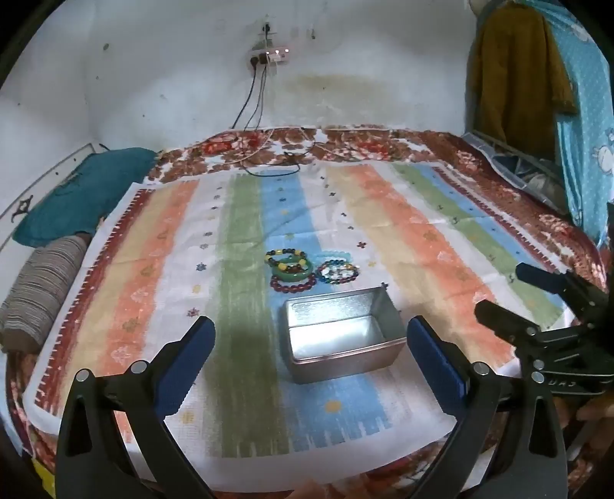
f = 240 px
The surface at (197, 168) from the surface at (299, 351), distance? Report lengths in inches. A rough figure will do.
The actual distance between the surface at (197, 168) and the surface at (299, 351) is close to 31 inches.
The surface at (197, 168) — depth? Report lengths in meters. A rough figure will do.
The distance between the lens and the surface at (197, 168) is 0.80 meters.
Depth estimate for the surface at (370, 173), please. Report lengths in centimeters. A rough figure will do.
The depth of the surface at (370, 173) is 78 centimeters.
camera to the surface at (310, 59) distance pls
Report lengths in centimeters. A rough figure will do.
The surface at (310, 59) sits 78 centimeters from the camera.
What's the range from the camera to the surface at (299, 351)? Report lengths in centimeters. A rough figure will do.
Looking through the camera, the surface at (299, 351) is about 30 centimeters away.
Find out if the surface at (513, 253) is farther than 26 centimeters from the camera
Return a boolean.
True
